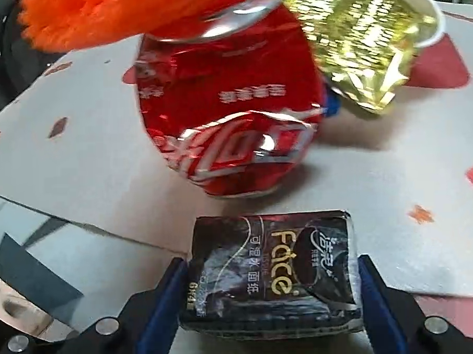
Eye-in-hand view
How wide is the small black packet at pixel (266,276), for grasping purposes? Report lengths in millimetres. 58 mm.
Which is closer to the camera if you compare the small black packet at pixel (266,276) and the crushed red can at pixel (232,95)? The small black packet.
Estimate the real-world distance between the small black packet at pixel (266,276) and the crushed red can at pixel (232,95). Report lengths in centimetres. 9.0 cm.
